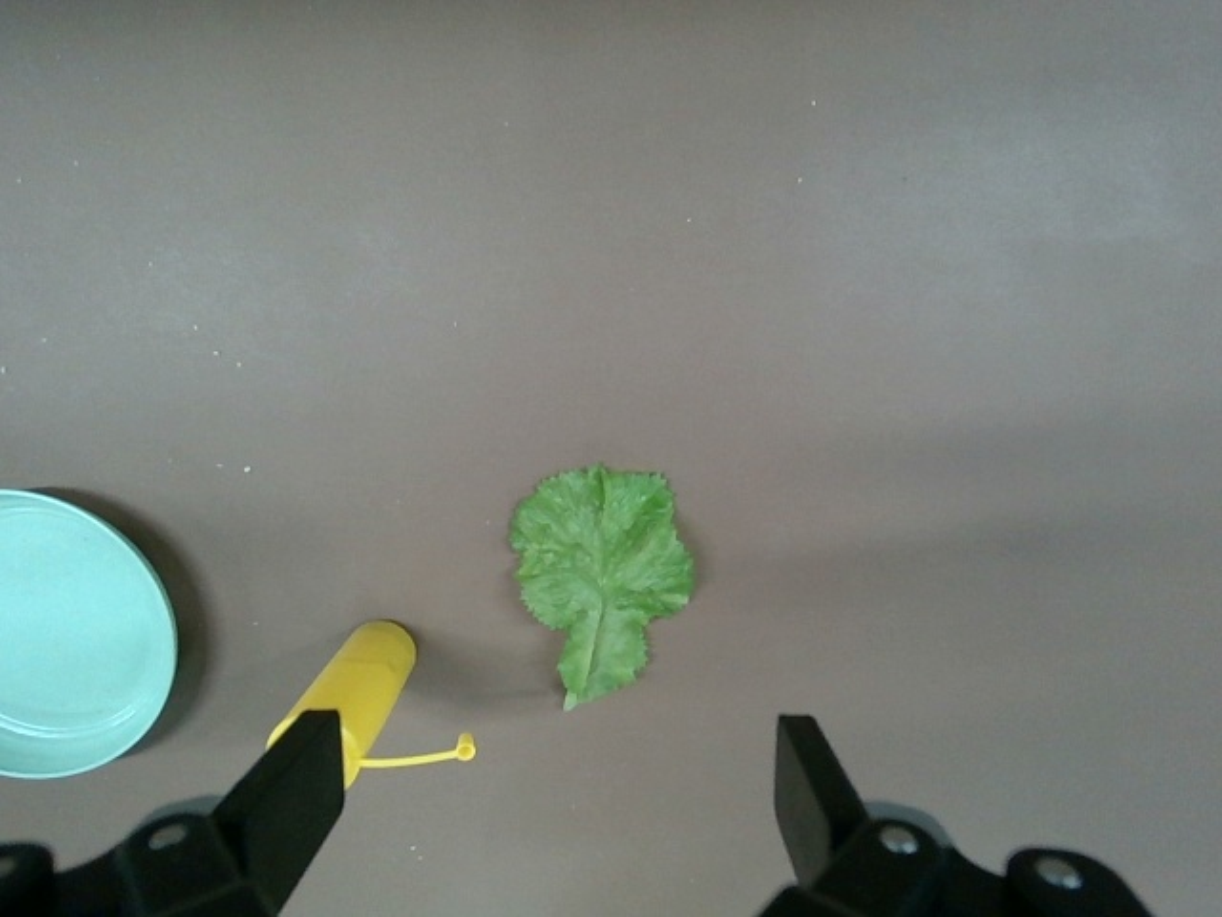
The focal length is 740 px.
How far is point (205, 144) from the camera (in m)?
0.45
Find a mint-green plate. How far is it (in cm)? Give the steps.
Pixel: (86, 619)
Endpoints: (88, 514), (88, 768)
Apparent span = 768 - 514 = 254 px
Physical span ~ 17.4 cm
Distance from the camera = focal length * physical span / apparent span = 740 * 17.4 / 254 = 50.7 cm
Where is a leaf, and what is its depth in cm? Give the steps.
Pixel: (604, 562)
Endpoints: (572, 470), (639, 671)
Apparent span = sqrt((639 - 572)**2 + (671 - 470)**2) = 212 px
Physical span ~ 14.7 cm
Distance from the camera = focal length * physical span / apparent span = 740 * 14.7 / 212 = 51.3 cm
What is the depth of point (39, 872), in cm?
10.1
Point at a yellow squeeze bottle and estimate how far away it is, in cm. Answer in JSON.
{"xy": [363, 679], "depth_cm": 42.7}
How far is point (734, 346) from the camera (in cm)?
47.6
